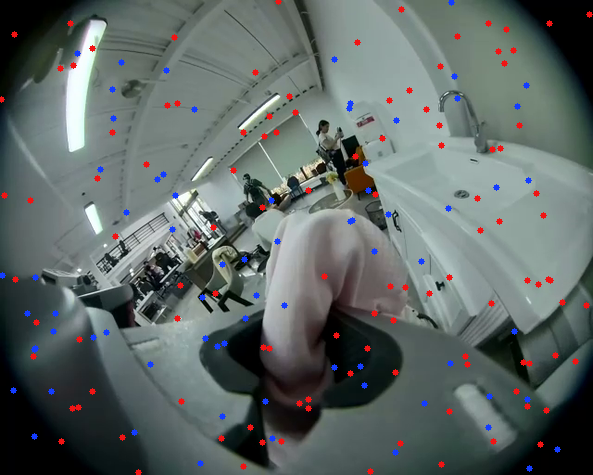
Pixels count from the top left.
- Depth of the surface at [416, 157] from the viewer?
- Seen from the camera, the surface at [416, 157] lies at a depth of 0.58 metres.
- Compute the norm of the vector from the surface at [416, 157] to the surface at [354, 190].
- The actual distance between the surface at [416, 157] and the surface at [354, 190] is close to 1.81 metres.
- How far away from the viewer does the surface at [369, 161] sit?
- The camera depth at the surface at [369, 161] is 1.54 metres.
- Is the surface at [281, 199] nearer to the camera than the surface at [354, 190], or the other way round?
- Of the surface at [354, 190] and the surface at [281, 199], the shallower in depth is the surface at [354, 190].
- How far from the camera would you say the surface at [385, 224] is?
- The camera is separated from the surface at [385, 224] by 1.43 metres.
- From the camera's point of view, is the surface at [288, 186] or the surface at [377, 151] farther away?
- Ranking the surface at [377, 151] and the surface at [288, 186] by depth, the farther comes out as the surface at [288, 186].
